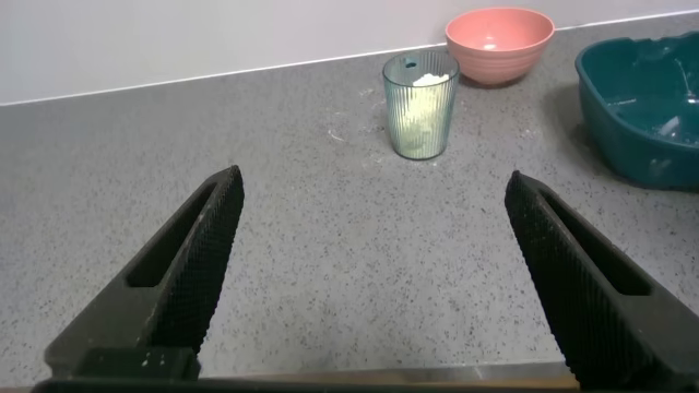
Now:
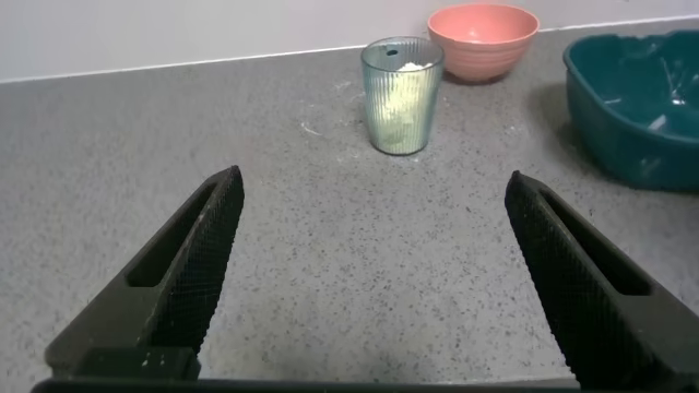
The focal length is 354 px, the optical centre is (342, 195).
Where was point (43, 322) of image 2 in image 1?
hidden
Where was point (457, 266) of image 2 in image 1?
[471, 263]
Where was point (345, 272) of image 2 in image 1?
[371, 268]
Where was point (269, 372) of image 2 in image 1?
[308, 354]
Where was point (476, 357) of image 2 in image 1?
[487, 343]
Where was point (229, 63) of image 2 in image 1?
[259, 73]
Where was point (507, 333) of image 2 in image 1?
[516, 322]
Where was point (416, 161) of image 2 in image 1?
[435, 165]
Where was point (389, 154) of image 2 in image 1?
[409, 159]
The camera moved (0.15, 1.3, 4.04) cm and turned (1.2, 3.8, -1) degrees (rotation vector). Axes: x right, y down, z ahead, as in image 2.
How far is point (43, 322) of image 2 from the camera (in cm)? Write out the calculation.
Same point in image 1: hidden, so can't triangulate
Depth ≈ 29.9 cm
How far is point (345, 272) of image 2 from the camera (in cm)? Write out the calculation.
Same point in image 1: (371, 268)
Lens distortion: small
Without the rotation = (371, 268) rotated by (-1.2, -3.8, 1) degrees = (346, 276)
Parallax in y = 276 - 272 = 4 px, too small to triangulate
Depth ≈ 31.0 cm
